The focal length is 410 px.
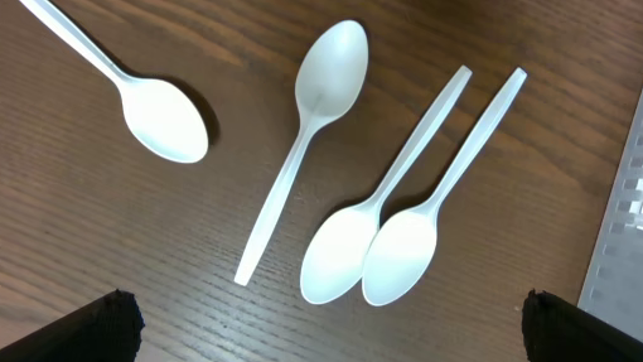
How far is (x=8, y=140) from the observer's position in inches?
9.74

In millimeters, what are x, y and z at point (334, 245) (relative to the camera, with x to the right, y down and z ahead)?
(8, 37, 238)

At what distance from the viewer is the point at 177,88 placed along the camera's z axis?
0.24 metres

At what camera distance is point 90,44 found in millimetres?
244

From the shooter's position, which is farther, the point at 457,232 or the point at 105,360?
the point at 457,232

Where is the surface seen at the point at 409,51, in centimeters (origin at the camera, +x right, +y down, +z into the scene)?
(5.4, -8.0, 24.8)

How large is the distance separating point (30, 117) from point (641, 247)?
354 mm

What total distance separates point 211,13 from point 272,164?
0.10m

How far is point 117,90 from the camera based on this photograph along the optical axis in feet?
0.81

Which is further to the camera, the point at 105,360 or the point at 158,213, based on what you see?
the point at 158,213

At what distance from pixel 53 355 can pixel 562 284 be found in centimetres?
26.9

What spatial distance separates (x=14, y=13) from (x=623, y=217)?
0.38m

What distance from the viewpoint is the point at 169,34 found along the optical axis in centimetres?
24.7

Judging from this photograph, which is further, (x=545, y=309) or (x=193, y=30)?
(x=193, y=30)

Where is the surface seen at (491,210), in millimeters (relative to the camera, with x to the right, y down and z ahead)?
(104, 18, 250)

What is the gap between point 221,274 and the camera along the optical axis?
25.0 centimetres

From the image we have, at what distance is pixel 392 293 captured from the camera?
0.24m

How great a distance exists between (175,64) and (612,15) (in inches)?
10.71

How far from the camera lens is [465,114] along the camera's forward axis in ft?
0.82

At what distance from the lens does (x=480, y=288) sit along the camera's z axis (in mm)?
251

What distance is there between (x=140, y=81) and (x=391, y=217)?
0.547 ft
